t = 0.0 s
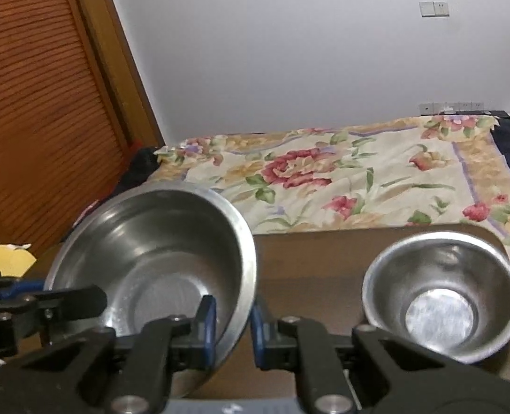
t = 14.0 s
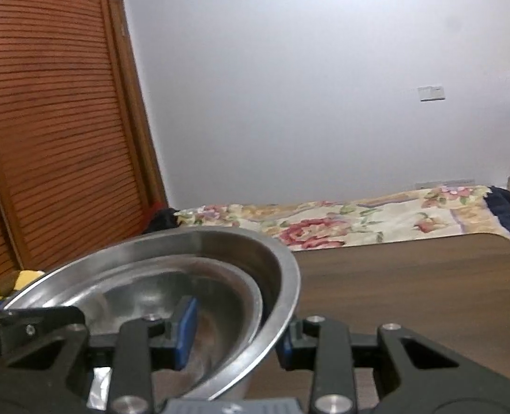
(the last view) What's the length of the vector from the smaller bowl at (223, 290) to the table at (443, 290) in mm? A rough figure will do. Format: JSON {"estimate_mm": 276}
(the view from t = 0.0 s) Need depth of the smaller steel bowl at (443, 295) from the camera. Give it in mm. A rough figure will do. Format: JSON {"estimate_mm": 256}
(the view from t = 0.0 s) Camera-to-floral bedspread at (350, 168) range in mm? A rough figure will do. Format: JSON {"estimate_mm": 1060}
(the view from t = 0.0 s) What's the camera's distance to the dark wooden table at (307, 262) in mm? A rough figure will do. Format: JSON {"estimate_mm": 349}
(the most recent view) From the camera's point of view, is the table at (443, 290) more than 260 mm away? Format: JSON {"estimate": true}
